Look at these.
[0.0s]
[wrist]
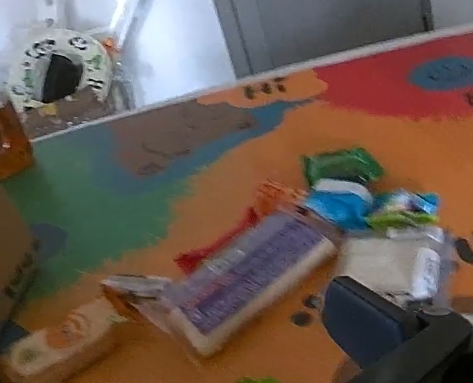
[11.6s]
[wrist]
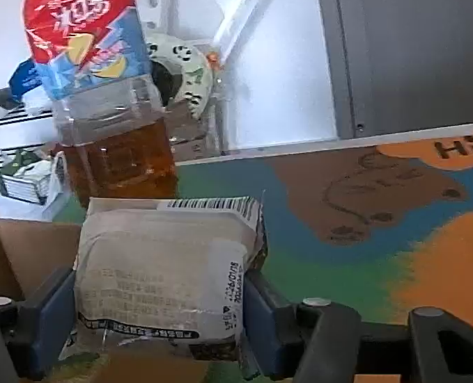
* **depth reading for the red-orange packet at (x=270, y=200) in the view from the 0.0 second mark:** 40 cm
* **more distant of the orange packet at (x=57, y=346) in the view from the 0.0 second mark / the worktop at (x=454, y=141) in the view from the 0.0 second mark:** the worktop
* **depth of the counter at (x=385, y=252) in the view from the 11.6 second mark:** 40 cm
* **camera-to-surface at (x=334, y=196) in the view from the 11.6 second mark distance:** 49 cm
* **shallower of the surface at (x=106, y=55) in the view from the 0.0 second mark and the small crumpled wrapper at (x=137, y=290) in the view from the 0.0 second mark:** the small crumpled wrapper at (x=137, y=290) in the view from the 0.0 second mark
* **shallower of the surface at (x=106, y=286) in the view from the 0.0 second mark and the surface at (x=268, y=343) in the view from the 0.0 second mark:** the surface at (x=268, y=343) in the view from the 0.0 second mark
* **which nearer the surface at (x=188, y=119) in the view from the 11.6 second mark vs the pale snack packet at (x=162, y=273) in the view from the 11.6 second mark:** the pale snack packet at (x=162, y=273) in the view from the 11.6 second mark
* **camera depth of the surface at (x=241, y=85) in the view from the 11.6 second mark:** 201 cm
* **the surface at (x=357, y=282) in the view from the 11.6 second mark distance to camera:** 38 cm
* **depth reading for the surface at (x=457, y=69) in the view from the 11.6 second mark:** 188 cm
